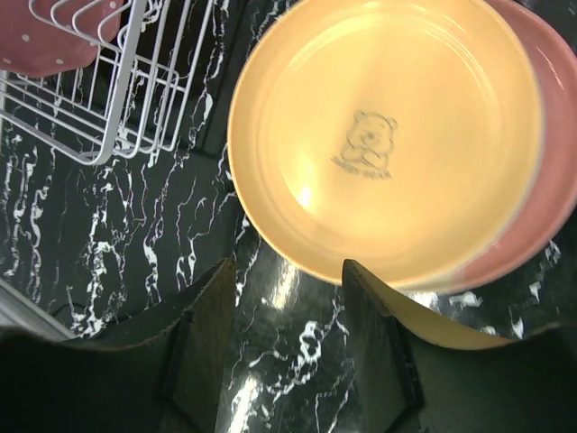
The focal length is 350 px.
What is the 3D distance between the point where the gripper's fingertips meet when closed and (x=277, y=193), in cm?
13.1

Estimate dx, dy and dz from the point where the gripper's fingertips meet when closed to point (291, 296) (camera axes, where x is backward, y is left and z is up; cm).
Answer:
(-20.3, -0.1, -5.6)

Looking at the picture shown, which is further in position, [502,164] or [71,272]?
[71,272]

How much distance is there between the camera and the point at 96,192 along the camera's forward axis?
0.449 meters

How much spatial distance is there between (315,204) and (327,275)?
56mm

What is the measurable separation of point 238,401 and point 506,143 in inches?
14.37

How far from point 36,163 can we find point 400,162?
50.1 centimetres

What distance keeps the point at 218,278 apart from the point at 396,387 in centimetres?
6.5

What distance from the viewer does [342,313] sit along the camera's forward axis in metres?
0.333

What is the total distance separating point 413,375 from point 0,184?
66.5cm

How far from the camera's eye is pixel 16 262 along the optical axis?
0.539 meters

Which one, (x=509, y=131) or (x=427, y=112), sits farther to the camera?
(x=427, y=112)

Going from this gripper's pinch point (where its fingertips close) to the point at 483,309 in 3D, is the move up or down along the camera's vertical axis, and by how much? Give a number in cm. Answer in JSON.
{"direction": "down", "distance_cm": 5.3}

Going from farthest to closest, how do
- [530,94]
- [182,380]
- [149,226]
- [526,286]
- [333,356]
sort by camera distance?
1. [149,226]
2. [333,356]
3. [526,286]
4. [530,94]
5. [182,380]

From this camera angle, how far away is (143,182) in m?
0.414

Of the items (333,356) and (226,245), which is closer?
(333,356)

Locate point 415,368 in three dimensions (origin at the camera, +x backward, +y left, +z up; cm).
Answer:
(-6.3, -2.2, -2.7)

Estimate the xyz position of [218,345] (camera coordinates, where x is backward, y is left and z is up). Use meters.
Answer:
(-0.115, 0.024, -0.041)

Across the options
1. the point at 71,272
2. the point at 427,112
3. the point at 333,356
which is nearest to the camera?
the point at 427,112

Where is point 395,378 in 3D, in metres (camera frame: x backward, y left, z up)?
(-0.075, -0.022, -0.034)

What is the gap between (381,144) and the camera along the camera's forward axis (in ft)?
0.812

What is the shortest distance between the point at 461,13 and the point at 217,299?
21.6 centimetres

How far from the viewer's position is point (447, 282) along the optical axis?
245 millimetres

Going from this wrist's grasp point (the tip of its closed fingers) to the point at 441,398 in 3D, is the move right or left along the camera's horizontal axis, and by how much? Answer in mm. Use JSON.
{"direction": "right", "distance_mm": 26}

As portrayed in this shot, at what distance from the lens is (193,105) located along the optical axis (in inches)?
14.68

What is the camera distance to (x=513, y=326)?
10.86 inches

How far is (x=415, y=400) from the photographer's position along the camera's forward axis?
6.4cm
